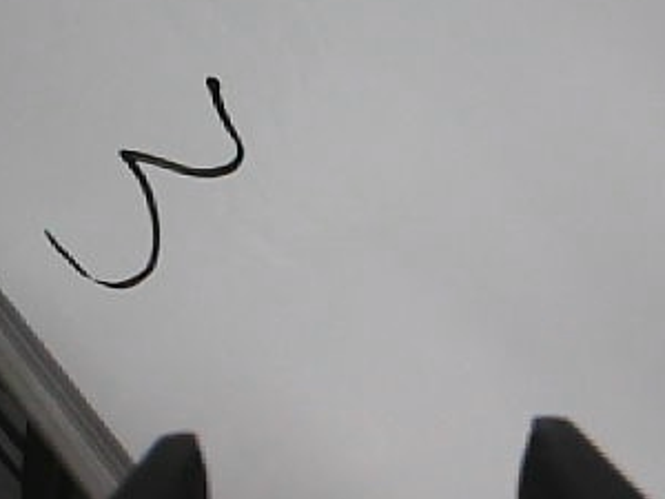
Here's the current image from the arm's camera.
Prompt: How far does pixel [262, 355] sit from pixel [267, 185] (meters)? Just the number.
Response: 0.053

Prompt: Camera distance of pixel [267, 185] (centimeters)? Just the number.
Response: 33.5

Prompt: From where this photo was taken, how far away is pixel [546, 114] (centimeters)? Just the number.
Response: 28.3

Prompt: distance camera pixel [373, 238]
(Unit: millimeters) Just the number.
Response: 315

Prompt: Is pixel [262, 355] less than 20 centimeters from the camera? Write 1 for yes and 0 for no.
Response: 0

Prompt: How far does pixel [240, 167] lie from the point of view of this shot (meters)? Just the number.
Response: 0.340

